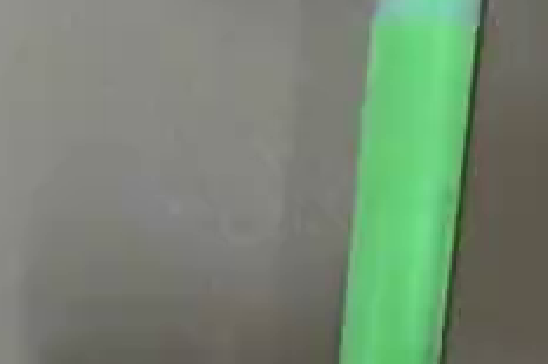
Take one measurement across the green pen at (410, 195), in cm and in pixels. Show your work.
Real size ≈ 1.6 cm
Edges: (355, 190), (458, 200)
Size in the image = √((458 - 355)² + (200 - 190)²) = 103 px
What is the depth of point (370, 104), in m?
0.14
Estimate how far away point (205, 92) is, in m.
0.14
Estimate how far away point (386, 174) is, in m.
0.14
